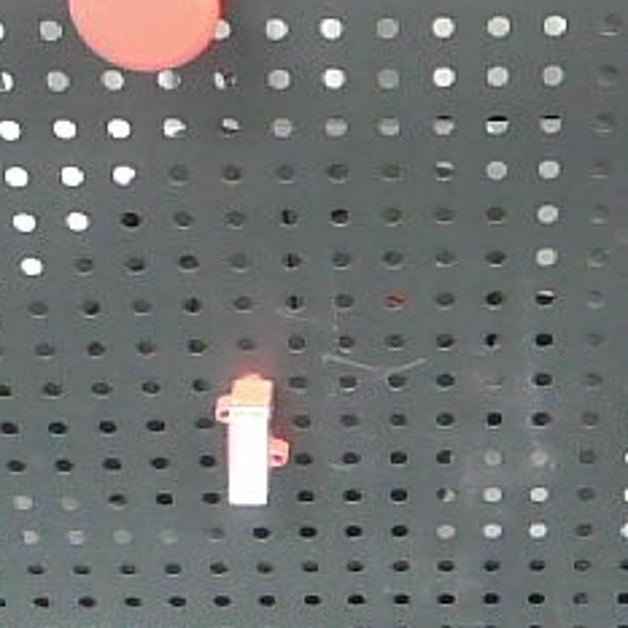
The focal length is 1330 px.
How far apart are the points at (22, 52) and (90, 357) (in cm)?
10.6
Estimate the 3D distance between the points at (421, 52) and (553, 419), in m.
0.138
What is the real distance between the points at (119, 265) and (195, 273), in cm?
2.3
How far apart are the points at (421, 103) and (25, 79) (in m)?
0.114
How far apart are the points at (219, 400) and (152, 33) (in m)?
0.141
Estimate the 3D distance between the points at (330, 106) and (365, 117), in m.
0.011
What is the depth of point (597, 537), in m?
0.462
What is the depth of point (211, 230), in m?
0.404
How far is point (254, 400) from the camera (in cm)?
42.4
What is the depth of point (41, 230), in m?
0.403
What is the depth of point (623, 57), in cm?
38.1
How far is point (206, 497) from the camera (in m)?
0.451
